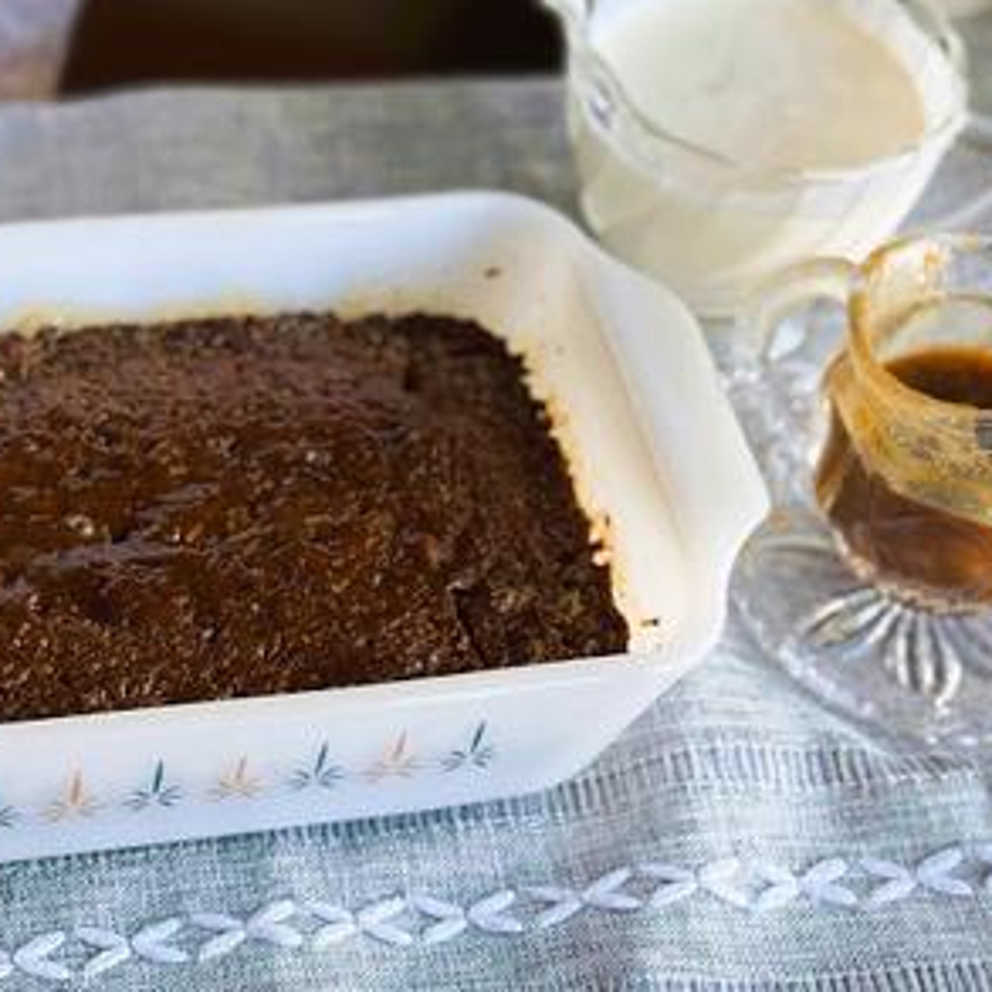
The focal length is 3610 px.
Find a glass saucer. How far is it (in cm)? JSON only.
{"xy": [881, 628], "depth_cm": 85.1}
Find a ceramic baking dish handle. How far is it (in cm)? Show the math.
Pixel: (682, 414)
Edge pixels: (611, 259), (736, 553)
Size in pixels = √((736 - 611)² + (553 - 259)²) = 319 px
Actual size ≈ 7.2 cm
Depth = focal length × actual size / size in pixels = 3610 × 7.2 / 319 = 81.5 cm
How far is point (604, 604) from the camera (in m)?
0.808
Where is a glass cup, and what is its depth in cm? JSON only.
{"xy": [756, 201], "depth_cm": 87.5}
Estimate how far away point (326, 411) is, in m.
0.842
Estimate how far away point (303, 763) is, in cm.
76.4
